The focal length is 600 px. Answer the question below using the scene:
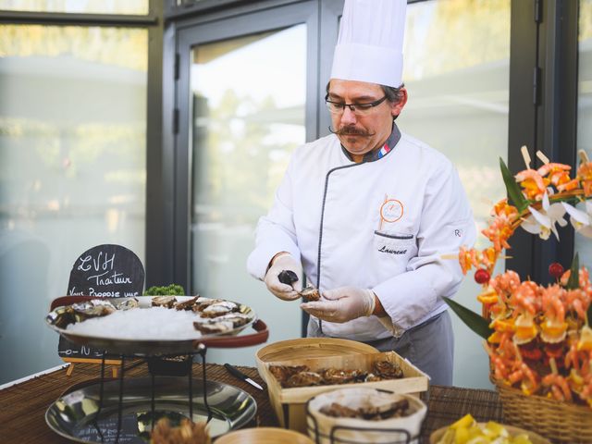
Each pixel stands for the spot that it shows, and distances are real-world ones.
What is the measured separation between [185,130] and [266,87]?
0.58m

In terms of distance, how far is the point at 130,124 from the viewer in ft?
12.6

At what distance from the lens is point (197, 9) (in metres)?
3.53

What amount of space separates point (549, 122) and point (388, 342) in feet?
3.81

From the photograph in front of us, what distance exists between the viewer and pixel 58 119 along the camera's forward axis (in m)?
3.89

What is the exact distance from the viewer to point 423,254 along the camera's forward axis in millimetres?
2002

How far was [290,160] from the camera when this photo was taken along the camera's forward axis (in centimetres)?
239

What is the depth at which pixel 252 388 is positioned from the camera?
1.62m

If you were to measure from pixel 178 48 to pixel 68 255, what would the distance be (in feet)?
5.01

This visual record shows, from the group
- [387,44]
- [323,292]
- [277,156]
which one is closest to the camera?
[323,292]

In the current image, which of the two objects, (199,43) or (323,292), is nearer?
(323,292)

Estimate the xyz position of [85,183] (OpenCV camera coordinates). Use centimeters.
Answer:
(-137, -25, 389)

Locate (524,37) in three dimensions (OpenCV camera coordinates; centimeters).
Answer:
(97, -78, 253)

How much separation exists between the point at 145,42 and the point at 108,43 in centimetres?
25

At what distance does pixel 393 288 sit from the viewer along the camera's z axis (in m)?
1.81

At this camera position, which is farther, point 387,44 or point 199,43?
point 199,43

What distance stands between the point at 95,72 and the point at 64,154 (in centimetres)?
57

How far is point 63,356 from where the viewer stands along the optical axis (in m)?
1.79

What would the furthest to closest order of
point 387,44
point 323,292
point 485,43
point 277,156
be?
point 277,156, point 485,43, point 387,44, point 323,292

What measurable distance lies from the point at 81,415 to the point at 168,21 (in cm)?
288

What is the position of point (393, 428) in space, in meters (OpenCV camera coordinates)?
(0.16, 0.34, 0.99)

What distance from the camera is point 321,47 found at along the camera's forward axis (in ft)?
10.4

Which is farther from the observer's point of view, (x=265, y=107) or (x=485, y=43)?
(x=265, y=107)
